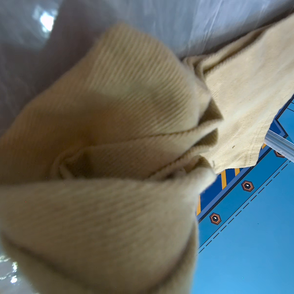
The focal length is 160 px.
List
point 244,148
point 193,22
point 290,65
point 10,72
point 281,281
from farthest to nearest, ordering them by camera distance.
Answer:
point 281,281
point 244,148
point 290,65
point 193,22
point 10,72

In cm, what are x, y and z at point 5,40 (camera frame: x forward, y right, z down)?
(4.0, -3.9, -2.7)

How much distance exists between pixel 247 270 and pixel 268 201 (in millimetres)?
273

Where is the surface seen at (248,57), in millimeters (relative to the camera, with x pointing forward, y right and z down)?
(123, 70, -59)

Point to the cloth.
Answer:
(101, 152)

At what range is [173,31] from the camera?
7.9 centimetres

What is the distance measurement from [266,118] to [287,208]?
696 mm

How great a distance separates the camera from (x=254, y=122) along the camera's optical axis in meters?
0.222

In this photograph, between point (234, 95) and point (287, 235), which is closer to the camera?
point (234, 95)

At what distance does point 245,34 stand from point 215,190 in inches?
30.93

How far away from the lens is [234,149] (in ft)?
0.818

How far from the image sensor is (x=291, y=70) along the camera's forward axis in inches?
7.04

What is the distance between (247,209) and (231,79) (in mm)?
801

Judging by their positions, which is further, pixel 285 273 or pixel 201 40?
pixel 285 273

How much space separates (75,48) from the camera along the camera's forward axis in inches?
2.11

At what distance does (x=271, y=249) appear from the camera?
71.4cm

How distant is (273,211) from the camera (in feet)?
2.445

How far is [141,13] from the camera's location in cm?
6.3
